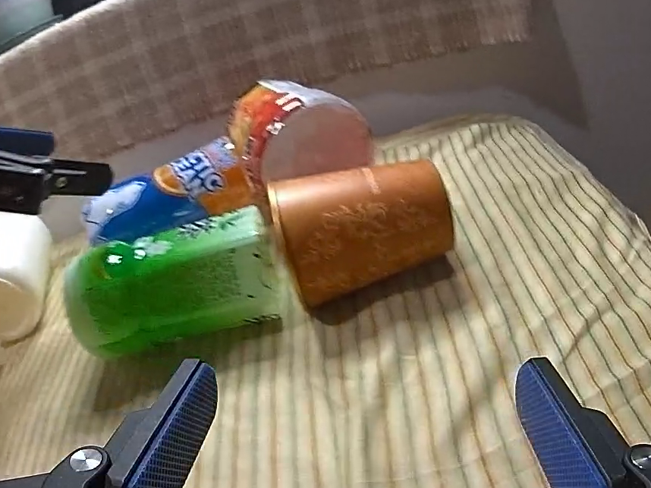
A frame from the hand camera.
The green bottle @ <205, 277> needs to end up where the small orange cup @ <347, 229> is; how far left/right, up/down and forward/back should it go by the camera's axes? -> right by 7.1 cm, then up by 2.3 cm, then back by 0.5 cm
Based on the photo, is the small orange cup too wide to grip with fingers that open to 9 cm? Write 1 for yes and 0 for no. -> 0
